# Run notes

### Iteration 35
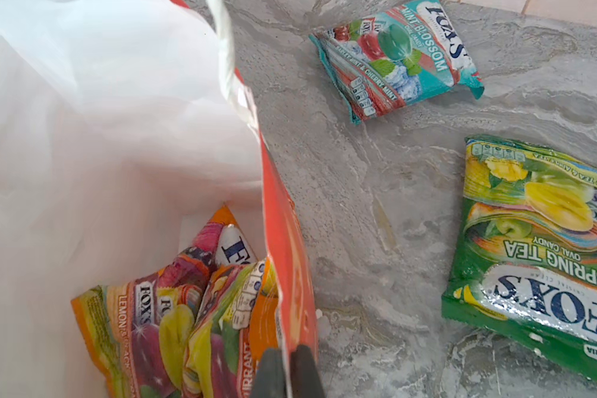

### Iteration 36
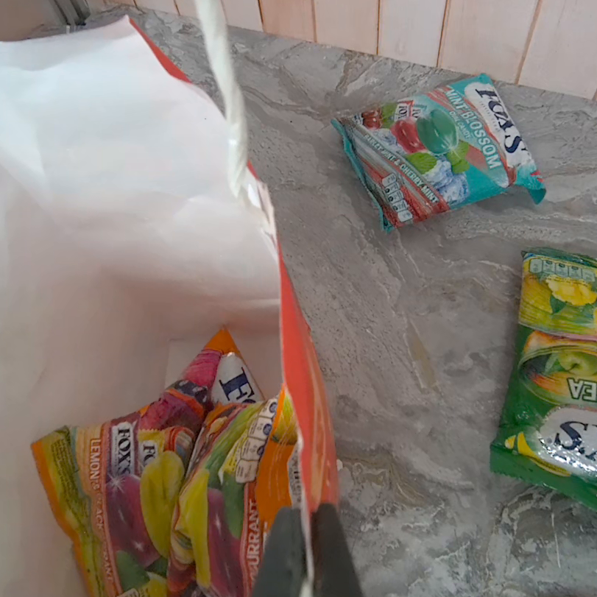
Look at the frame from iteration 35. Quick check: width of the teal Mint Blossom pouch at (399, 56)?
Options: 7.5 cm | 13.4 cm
13.4 cm
